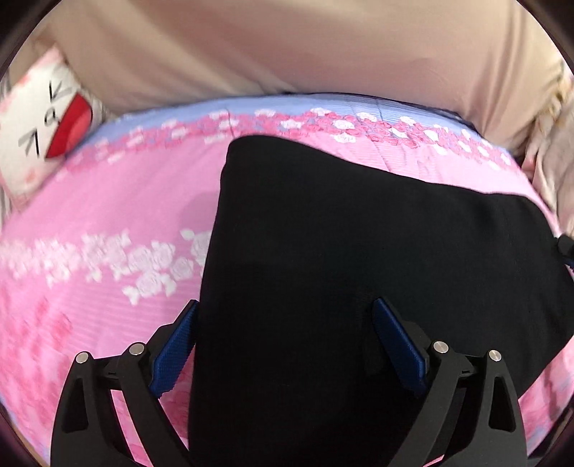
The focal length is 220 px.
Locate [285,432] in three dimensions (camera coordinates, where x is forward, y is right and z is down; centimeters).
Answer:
(7.6, -0.1, 8.9)

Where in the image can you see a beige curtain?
(287, 46)

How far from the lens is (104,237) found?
0.563ft

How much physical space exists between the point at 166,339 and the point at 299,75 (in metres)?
0.444

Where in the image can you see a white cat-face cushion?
(42, 121)

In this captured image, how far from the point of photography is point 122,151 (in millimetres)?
289

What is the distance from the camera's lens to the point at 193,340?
10.1 cm

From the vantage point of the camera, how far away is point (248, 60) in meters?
0.301

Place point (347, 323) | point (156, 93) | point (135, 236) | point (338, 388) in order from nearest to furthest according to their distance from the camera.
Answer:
point (338, 388)
point (347, 323)
point (135, 236)
point (156, 93)

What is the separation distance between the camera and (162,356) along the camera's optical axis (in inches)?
2.71

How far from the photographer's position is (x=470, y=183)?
246mm

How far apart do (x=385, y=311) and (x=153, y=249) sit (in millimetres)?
178

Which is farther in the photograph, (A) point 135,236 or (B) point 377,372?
(A) point 135,236

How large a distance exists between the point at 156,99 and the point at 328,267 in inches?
20.65

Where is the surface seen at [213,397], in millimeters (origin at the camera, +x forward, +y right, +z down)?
(85, -36, 76)

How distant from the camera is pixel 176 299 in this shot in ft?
0.460

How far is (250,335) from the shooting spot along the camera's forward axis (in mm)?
103

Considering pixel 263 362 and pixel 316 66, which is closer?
pixel 263 362

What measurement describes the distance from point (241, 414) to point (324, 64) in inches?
18.14

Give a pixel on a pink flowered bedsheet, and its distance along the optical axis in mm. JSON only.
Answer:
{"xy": [107, 215], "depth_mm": 191}
